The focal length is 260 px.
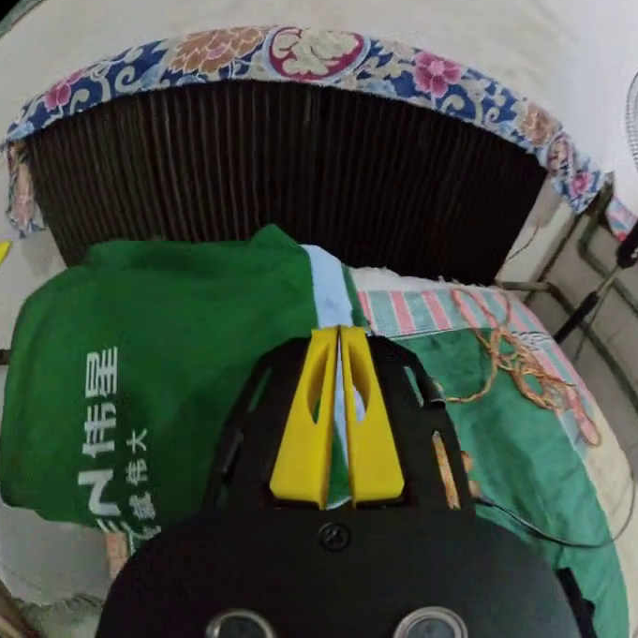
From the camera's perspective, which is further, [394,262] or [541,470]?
[394,262]

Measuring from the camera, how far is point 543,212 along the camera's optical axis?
0.780 metres

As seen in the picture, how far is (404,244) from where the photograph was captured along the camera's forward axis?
69.5 centimetres

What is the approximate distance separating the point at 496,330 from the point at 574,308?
0.823m

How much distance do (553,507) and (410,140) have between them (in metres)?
0.805

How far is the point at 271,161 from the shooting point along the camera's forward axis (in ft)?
1.668

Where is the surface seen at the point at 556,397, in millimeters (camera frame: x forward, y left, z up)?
(438, -557, -178)

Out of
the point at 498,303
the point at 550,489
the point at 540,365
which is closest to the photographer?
the point at 550,489

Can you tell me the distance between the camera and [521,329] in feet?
2.035

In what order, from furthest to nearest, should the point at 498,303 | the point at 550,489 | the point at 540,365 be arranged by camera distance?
the point at 498,303, the point at 540,365, the point at 550,489

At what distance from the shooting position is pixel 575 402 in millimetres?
432

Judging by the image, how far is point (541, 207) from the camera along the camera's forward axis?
75.4 cm

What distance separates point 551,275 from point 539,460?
1.122 m

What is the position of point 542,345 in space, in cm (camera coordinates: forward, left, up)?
(58.3, -64.3, -6.7)

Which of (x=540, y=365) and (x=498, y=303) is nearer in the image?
(x=540, y=365)

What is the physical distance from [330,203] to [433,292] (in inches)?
14.04

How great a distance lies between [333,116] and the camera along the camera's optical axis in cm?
44.9

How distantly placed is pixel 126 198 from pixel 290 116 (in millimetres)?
414

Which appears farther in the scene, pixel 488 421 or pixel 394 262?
pixel 394 262

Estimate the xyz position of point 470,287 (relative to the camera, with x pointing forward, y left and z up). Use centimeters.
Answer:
(73.8, -47.4, 10.7)

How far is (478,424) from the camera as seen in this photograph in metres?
0.429

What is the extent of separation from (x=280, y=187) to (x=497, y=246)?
27.56 inches

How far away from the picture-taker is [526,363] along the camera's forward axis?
0.500 m
